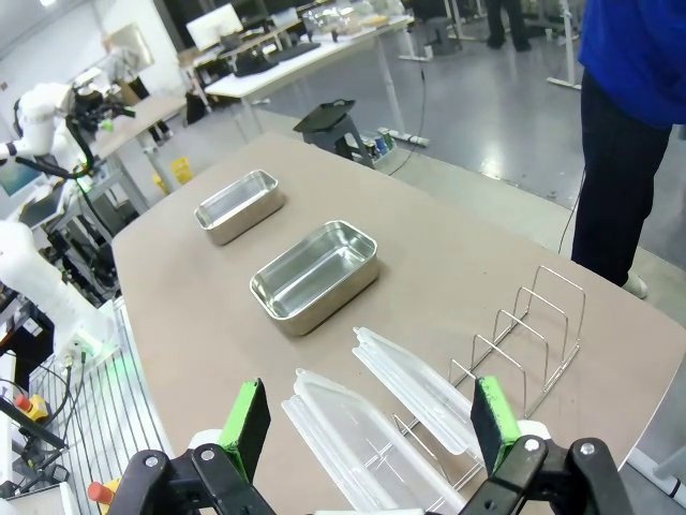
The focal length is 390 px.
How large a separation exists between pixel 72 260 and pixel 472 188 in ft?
8.104

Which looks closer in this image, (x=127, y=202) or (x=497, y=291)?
(x=497, y=291)

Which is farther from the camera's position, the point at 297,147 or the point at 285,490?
the point at 297,147

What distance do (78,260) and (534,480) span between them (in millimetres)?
2611

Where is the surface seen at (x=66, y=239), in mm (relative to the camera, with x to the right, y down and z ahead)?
(-1727, -177, 1987)

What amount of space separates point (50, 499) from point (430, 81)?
398.7 cm

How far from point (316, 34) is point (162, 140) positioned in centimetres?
376.7

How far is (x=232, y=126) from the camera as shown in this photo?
13.674ft

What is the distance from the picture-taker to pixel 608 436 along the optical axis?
1.048 ft

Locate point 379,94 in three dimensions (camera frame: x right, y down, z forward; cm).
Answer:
(34.7, -165.6, 345.2)

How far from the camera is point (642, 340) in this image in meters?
0.373

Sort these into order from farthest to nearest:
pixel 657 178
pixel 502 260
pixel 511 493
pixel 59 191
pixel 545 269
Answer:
1. pixel 59 191
2. pixel 657 178
3. pixel 502 260
4. pixel 545 269
5. pixel 511 493

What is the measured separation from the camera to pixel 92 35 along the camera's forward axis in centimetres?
404.1

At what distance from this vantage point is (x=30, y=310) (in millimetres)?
1710

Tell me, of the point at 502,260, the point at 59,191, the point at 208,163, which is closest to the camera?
the point at 502,260

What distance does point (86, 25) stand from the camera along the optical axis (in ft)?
12.827

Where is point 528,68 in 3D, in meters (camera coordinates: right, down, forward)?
(1.800, -1.943, 3.123)

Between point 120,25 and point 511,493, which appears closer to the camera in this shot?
point 511,493

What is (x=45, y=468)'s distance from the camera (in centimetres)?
59.6

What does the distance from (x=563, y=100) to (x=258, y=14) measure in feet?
12.478

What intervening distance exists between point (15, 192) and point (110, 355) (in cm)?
309.5

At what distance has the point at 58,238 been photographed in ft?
6.333

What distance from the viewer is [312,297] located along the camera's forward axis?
60.6cm
